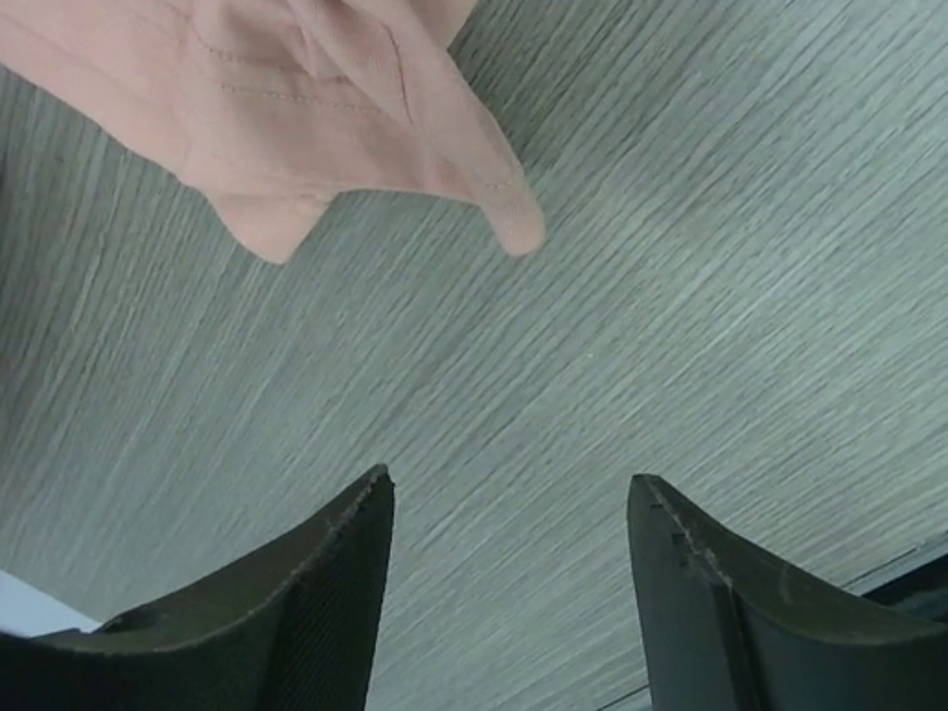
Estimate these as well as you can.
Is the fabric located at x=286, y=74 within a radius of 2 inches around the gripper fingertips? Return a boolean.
false
